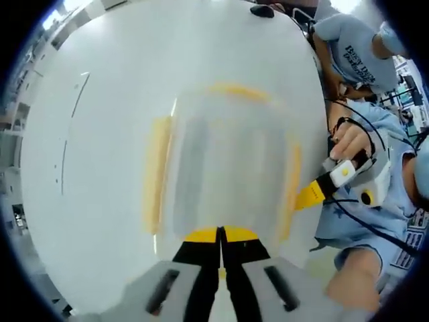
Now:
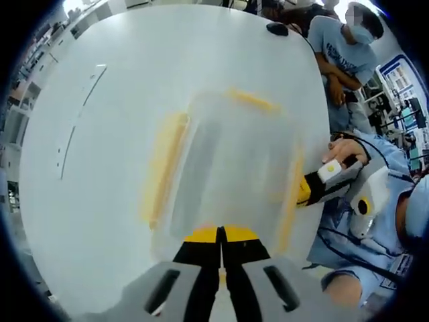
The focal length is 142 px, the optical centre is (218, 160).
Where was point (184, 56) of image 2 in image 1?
[164, 55]
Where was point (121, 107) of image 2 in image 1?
[108, 118]
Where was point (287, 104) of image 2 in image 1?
[278, 90]
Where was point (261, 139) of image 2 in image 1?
[252, 131]
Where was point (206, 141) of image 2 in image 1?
[195, 141]
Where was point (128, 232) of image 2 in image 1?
[134, 239]
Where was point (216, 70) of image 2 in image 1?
[199, 64]
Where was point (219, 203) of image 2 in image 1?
[216, 202]
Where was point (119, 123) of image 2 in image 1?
[109, 134]
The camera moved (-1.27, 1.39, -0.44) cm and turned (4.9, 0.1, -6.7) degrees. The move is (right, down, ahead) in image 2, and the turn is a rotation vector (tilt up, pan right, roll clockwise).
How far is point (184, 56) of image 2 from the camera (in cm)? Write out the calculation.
Match in image 1: (164, 55)
Lens distortion: too large to triangulate
Estimated depth ≈ 23.1 cm
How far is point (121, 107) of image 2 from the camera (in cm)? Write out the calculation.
Match in image 1: (108, 118)
Lens distortion: too large to triangulate
Estimated depth ≈ 20.1 cm
